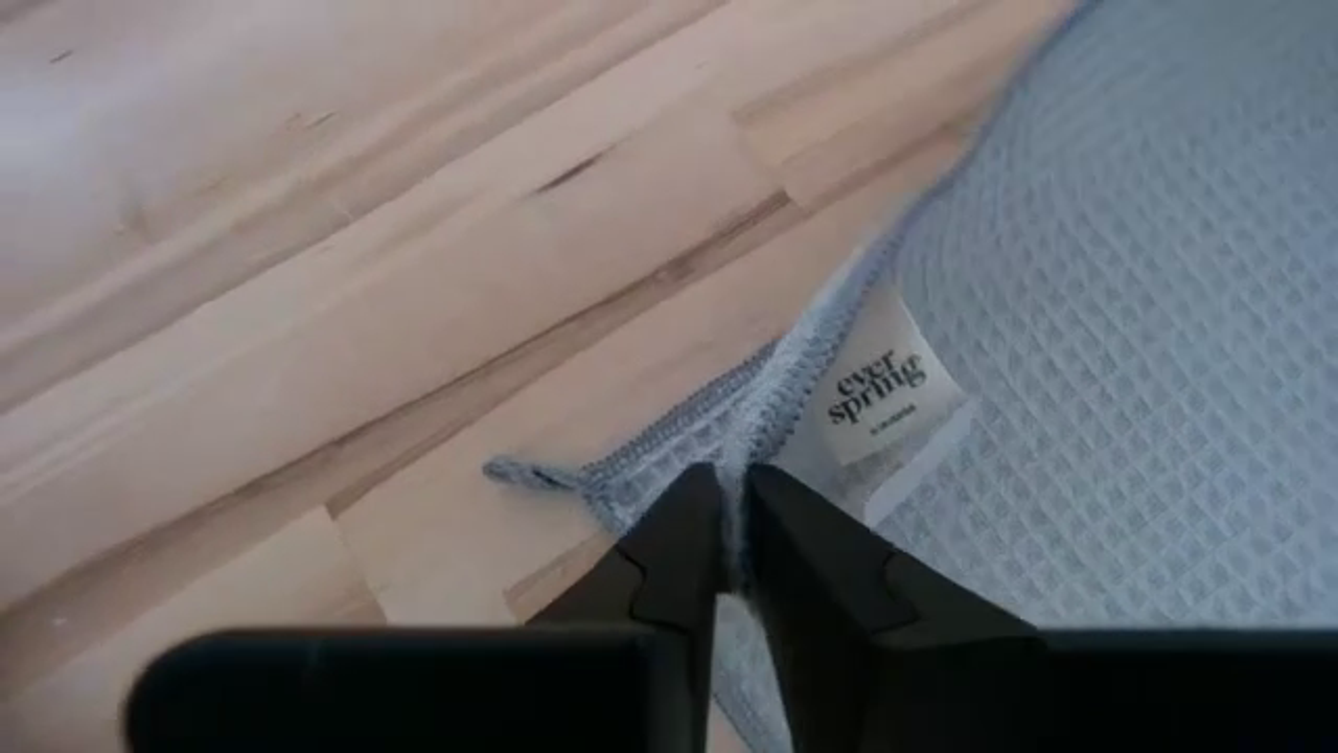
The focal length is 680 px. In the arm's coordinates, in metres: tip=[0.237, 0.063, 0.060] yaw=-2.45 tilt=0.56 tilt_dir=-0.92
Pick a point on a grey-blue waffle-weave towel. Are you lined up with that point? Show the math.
Grey-blue waffle-weave towel: at (1113, 268)
Where the gripper would land: (708, 510)
Error right in the picture: about 0.113 m
Error up in the picture: about 0.065 m
Picture right, in the arm's axes = (cos(yaw), sin(yaw)) = (cos(-2.45), sin(-2.45)) = (-0.770, -0.638)
Picture up, in the arm's axes = (-sin(yaw), cos(yaw)) = (0.638, -0.770)
Move = error right * picture right + error up * picture up = 0.113 * (-0.770, -0.638) + 0.065 * (0.638, -0.770) = (-0.046, -0.122) m
Goal = tip + move = (0.237, 0.063) + (-0.046, -0.122) = (0.191, -0.059) m
Length of the move = sqrt((-0.046)^2 + (-0.122)^2) = 0.130 m
Lined up (within 0.02 m)? 0.130 >= 0.02, so no
